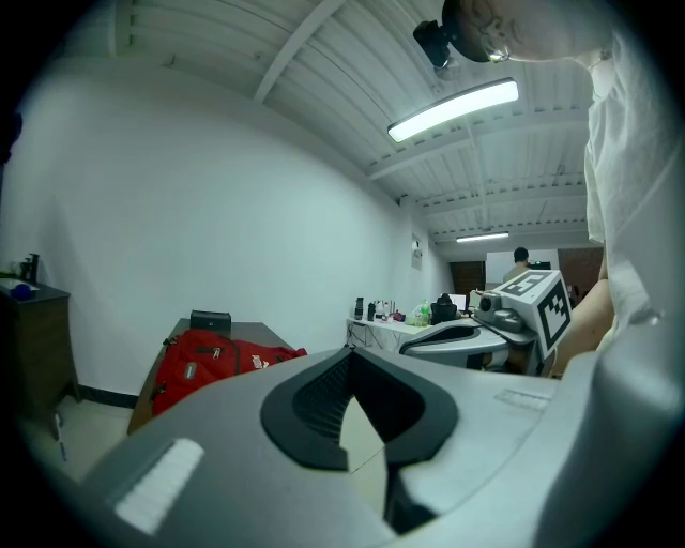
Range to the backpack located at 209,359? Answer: The depth is 0.317 m.
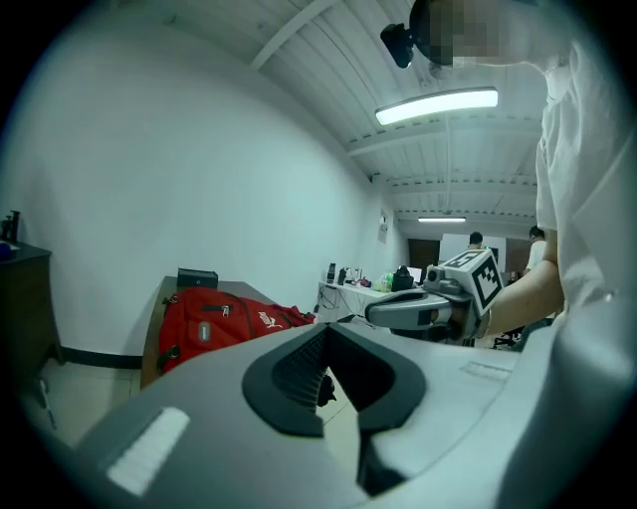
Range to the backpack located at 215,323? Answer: The depth is 0.298 m.
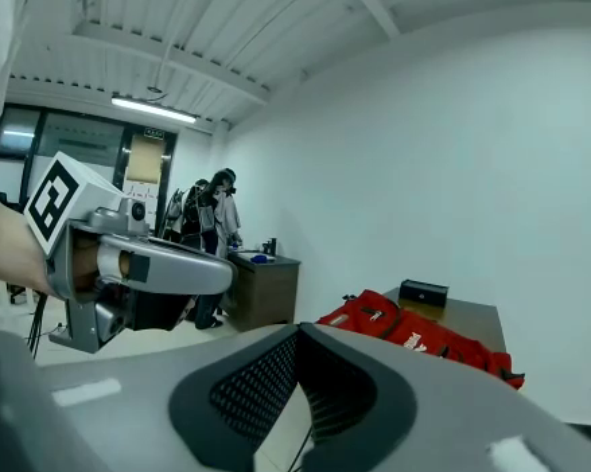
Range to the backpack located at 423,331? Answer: The depth is 0.424 m.
